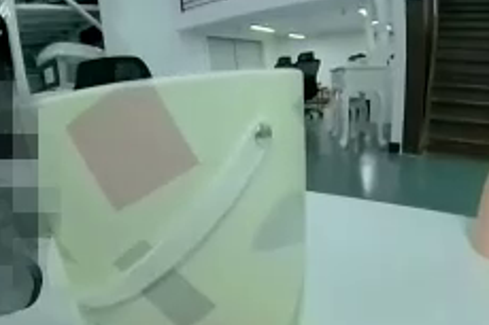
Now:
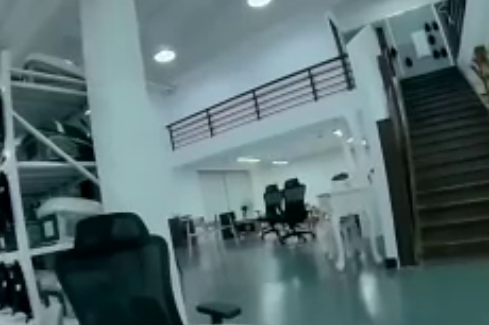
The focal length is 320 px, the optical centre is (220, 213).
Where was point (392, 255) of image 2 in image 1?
[396, 140]
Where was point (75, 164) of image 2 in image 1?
[77, 7]
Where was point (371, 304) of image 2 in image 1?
[367, 183]
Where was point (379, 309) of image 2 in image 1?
[375, 188]
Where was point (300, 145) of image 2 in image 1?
[321, 21]
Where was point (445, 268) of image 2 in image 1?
[448, 163]
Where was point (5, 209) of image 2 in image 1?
[3, 55]
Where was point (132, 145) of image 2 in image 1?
out of view
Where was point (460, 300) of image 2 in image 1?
[458, 193]
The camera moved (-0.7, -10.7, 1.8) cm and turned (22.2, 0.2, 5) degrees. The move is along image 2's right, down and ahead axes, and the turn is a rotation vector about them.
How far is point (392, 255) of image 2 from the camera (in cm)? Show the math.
In image 1: (396, 140)
Lens distortion: too large to triangulate
Estimated depth ≈ 253.2 cm
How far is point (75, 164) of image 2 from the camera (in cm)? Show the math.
In image 1: (77, 7)
Lens distortion: too large to triangulate
Estimated depth ≈ 158.6 cm
